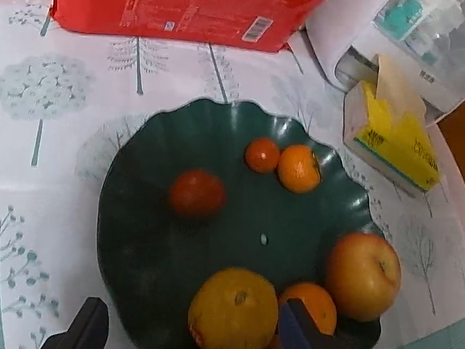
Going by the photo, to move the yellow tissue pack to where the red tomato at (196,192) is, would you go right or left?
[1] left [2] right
[1] left
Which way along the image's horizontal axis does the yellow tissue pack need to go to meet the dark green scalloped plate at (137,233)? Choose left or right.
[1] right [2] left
[2] left
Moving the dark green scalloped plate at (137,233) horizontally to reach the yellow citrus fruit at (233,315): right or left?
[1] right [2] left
[1] right
